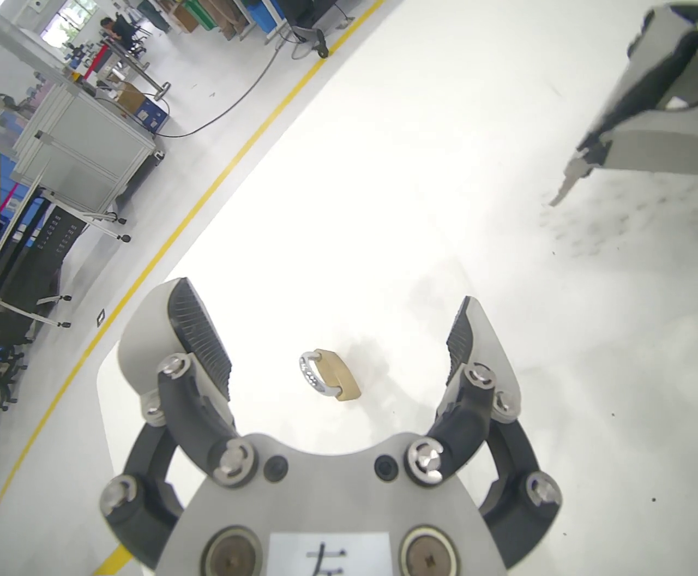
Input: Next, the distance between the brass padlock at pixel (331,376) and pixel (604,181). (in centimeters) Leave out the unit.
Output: 25.4
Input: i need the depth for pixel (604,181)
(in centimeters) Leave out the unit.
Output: 18.1
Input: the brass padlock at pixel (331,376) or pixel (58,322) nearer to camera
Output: brass padlock at pixel (331,376)
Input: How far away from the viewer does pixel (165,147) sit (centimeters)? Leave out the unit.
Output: 257.2
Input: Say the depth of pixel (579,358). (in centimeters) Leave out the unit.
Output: 16.1
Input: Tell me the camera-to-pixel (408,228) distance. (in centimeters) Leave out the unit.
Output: 24.3
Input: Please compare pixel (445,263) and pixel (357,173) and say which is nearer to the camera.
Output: pixel (445,263)
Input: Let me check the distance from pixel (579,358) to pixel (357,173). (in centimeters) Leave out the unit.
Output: 25.5
